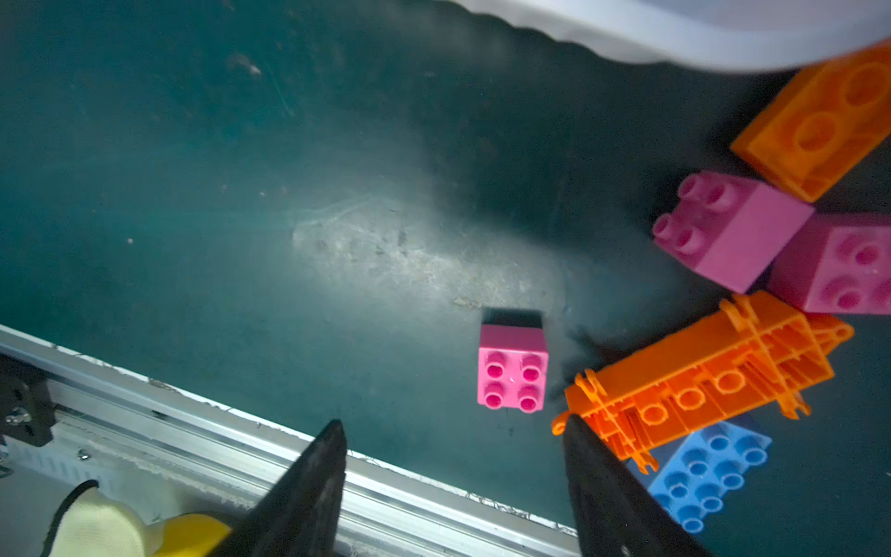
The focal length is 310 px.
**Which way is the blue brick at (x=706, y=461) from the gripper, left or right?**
Right.

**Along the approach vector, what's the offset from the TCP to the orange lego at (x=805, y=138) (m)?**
0.056 m.

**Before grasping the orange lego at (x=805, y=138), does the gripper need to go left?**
nope

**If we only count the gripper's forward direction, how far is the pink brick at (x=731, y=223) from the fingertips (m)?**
Looks like 0.036 m.

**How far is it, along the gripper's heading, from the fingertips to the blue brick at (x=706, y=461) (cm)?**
I'd say 2.9 cm.

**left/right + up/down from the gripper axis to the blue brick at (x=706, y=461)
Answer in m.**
Move the gripper 0.125 m right and 0.061 m down.

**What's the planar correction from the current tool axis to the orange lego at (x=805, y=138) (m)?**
You'd move 0.131 m right and 0.073 m up.

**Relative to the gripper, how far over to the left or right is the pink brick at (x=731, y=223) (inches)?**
3.8 in right, more or less.

